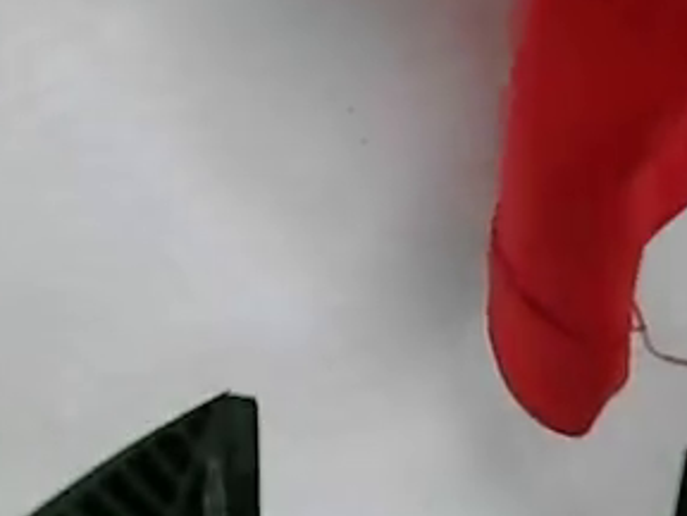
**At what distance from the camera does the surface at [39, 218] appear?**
approx. 6.4 inches

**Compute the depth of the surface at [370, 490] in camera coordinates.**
approx. 6.8 inches

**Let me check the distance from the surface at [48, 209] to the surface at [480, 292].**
approx. 2.6 inches

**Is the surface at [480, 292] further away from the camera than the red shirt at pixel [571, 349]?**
yes

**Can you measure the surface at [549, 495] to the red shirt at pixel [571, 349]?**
approx. 1.9 inches

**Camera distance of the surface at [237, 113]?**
approx. 6.3 inches

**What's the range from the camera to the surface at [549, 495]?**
approx. 6.8 inches

